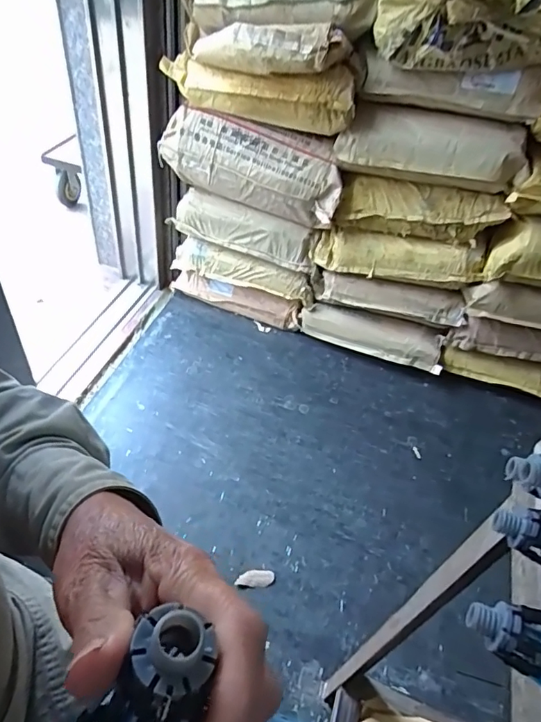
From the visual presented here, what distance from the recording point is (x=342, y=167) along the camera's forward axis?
121.0 centimetres

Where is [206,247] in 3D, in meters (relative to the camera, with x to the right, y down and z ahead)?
(-0.187, -0.311, 1.399)

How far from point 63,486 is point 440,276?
1202mm

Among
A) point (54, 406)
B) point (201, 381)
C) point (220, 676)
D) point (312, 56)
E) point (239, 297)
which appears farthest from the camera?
point (239, 297)

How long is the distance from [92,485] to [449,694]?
96.5cm

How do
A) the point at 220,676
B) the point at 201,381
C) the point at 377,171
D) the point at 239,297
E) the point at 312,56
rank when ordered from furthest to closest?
the point at 239,297 → the point at 201,381 → the point at 377,171 → the point at 312,56 → the point at 220,676

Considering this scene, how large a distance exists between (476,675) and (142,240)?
141.6 centimetres

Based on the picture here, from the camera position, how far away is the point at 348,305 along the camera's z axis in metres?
1.406

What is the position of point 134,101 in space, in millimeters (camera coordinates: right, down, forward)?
(-342, -630, 1241)

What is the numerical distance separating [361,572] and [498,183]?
88.8 cm

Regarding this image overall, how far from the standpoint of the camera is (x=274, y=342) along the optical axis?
1489 millimetres

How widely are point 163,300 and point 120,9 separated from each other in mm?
704

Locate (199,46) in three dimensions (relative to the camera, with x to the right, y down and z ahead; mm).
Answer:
(-158, -664, 1096)

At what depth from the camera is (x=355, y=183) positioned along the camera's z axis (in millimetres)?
1231

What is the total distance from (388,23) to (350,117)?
16.9 cm

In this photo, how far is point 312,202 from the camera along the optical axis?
48.68 inches

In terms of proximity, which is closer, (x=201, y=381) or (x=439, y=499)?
(x=439, y=499)

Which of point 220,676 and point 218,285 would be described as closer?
point 220,676

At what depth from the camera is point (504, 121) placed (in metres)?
1.080

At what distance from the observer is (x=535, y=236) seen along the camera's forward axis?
1.181 m

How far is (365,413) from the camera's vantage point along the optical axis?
1340 millimetres

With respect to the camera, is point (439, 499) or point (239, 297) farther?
point (239, 297)

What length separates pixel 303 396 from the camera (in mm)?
1362
